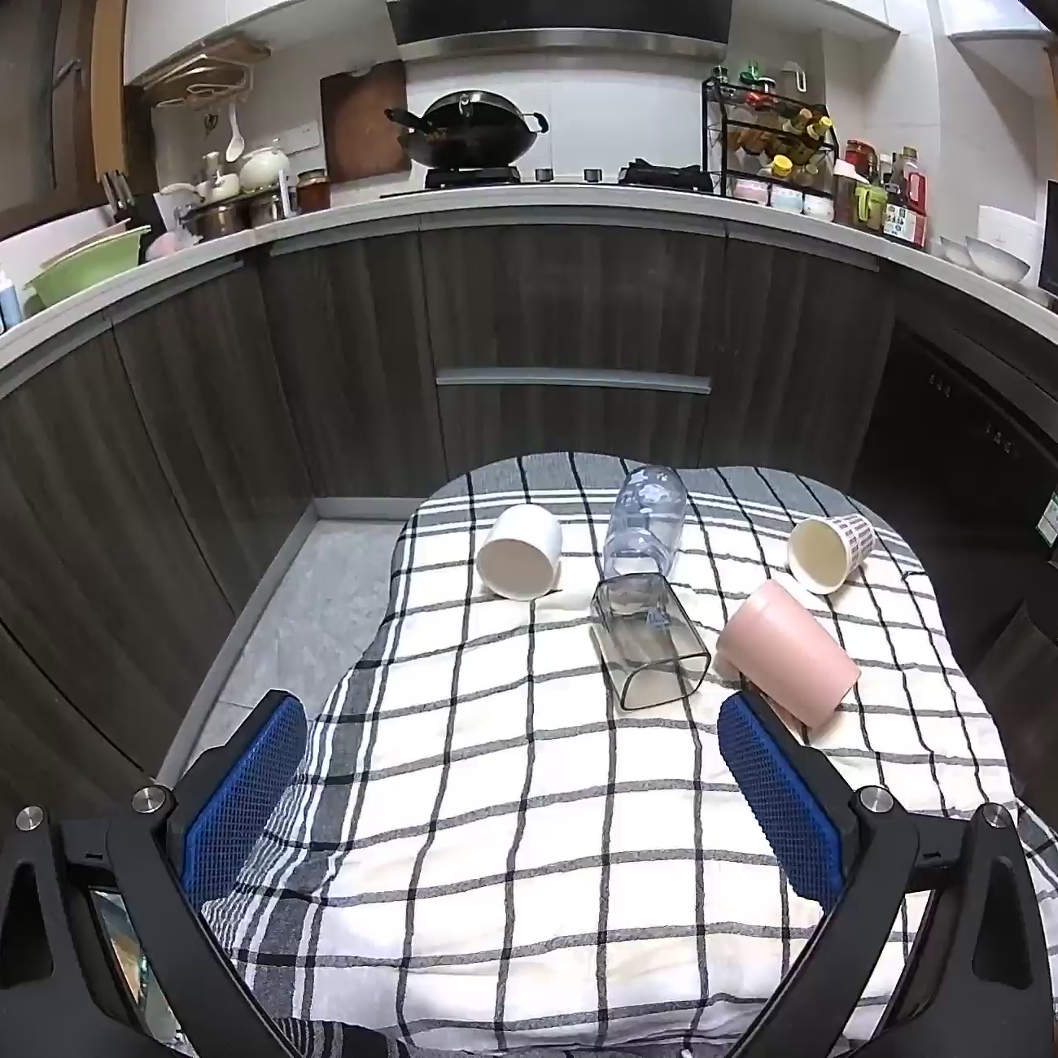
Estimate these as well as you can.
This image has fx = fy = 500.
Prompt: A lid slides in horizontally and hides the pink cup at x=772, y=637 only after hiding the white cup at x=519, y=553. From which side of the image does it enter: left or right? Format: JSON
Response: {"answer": "left"}

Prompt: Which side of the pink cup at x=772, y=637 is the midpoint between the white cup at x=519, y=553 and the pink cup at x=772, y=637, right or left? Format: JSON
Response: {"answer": "left"}

